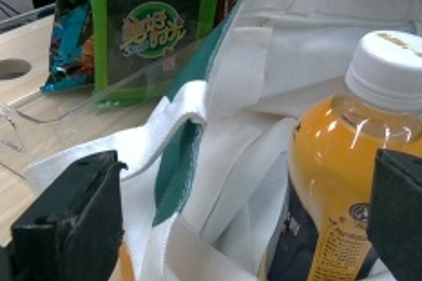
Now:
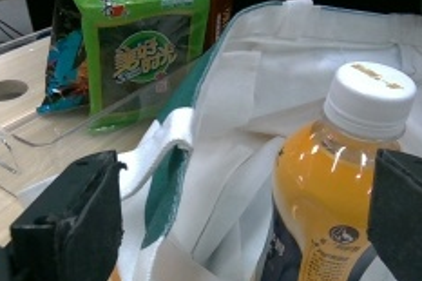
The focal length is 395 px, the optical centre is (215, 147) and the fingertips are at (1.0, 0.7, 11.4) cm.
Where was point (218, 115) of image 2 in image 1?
[228, 93]
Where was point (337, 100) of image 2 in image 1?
[362, 70]
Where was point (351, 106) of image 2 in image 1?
[377, 76]
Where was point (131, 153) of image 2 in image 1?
[140, 129]
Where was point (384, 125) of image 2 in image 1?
[411, 97]
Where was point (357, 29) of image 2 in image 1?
[372, 6]
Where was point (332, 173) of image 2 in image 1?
[352, 148]
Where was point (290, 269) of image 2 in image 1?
[305, 249]
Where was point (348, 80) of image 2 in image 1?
[374, 49]
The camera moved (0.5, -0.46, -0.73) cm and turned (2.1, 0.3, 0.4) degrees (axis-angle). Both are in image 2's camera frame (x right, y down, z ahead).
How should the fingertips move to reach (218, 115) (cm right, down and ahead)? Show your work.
Match in image 1: (228, 93)
Lens distortion: small
Corrected for the turn = (228, 93) rotated by (-2.1, -0.3, -0.4) degrees = (226, 108)
Disparity in x = 226 - 218 = 8 px, too small to triangulate
Estimated depth ≈ 30.8 cm
Right of the camera = (x - centre x) * depth / focal length = (218 - 215) * 30.8 / 395 = 0.2 cm
Down from the camera = (y - centre y) * depth / focal length = (115 - 147) * 30.8 / 395 = -2.5 cm
From the fingertips = (right, down, depth) - fingertips = (0.2, -2.5, 30.8) - (1.0, 0.7, 11.4) = (-0.8, -3.2, 19.4) cm
Between the fingers? no
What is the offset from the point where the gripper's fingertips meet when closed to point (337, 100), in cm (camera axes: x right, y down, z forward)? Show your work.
Match in image 1: (362, 70)
Lens distortion: small
Corrected for the turn = (362, 70) rotated by (-2.1, -0.3, -0.4) degrees = (358, 84)
Disparity in x = 358 - 337 = 21 px
Pixels from centre = 358 - 215 = 143 px
Depth = (focal length * move right - pixels from centre * move ahead) / disparity = (395 * 0.5 - 143 * (-0.73)) / 21 = (197.5 - (-104.39)) / 21 = 301.89 / 21 = 14.4 cm
Right of the camera = (x - centre x) * depth / focal length = (337 - 215) * 14.4 / 395 = 4.4 cm
Down from the camera = (y - centre y) * depth / focal length = (100 - 147) * 14.4 / 395 = -1.7 cm
From the fingertips = (right, down, depth) - fingertips = (4.4, -1.7, 14.4) - (1.0, 0.7, 11.4) = (3.4, -2.4, 3.0) cm
Between the fingers? no
